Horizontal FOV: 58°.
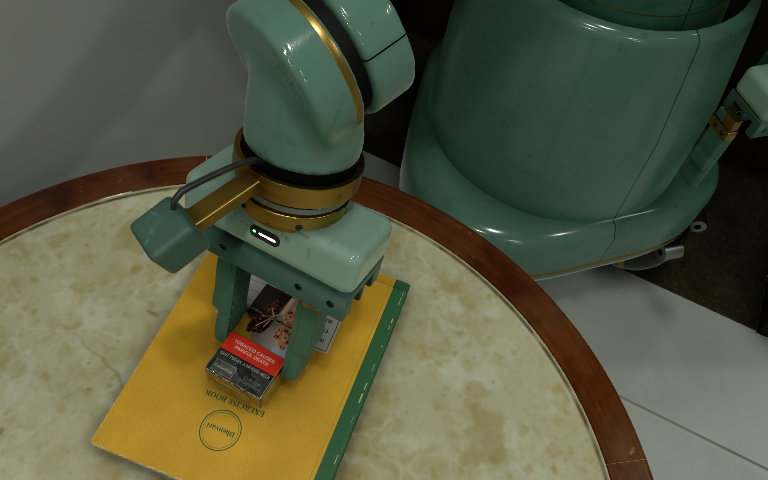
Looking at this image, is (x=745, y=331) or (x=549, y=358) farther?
(x=745, y=331)

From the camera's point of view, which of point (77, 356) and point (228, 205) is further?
point (77, 356)

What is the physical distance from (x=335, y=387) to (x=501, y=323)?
14.0cm

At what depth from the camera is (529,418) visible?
0.49 m

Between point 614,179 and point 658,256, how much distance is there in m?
0.29

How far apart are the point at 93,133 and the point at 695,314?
0.95 m

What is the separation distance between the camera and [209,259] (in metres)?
0.53

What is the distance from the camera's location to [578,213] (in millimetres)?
887

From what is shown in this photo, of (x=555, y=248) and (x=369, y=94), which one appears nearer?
(x=369, y=94)

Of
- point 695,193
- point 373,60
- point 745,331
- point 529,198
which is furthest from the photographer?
point 745,331

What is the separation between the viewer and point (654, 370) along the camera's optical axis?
1.08 meters

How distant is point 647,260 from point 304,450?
2.624 ft

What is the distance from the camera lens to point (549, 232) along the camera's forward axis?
891mm

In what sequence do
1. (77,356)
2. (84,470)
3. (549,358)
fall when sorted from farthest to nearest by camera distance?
1. (549,358)
2. (77,356)
3. (84,470)

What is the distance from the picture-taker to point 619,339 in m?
1.11

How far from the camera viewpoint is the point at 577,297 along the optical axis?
1.15 meters

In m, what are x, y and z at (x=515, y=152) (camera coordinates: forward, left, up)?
(0.836, -0.157, 0.105)

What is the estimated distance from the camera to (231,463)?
44.3cm

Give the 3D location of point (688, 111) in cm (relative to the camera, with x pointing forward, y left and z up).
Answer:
(77.8, -33.9, 14.3)

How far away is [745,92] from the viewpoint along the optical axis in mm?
627

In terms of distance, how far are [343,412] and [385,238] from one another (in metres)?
0.14

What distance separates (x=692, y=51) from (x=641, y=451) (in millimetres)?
425

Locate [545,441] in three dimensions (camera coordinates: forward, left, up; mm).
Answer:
(484, -112, -140)
